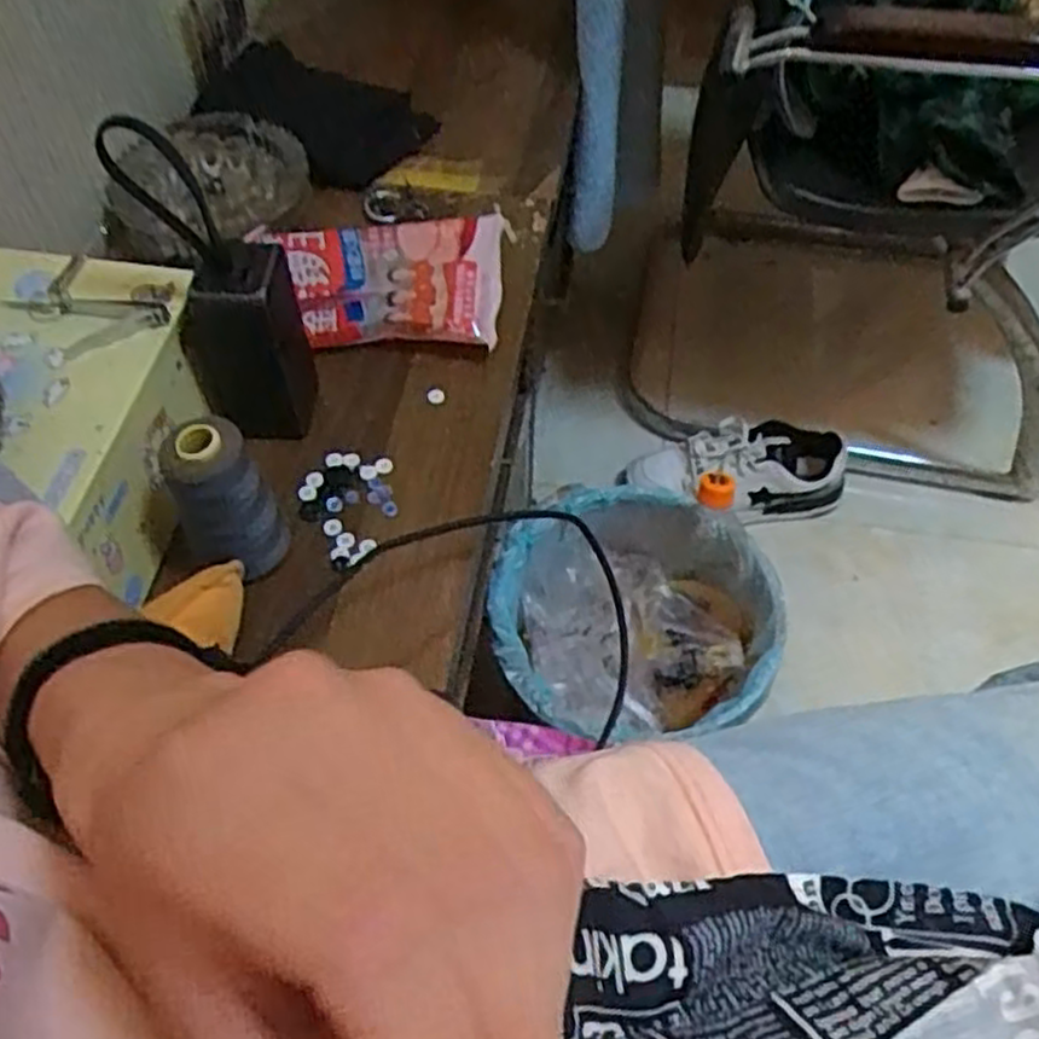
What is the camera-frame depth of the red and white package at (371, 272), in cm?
65.4
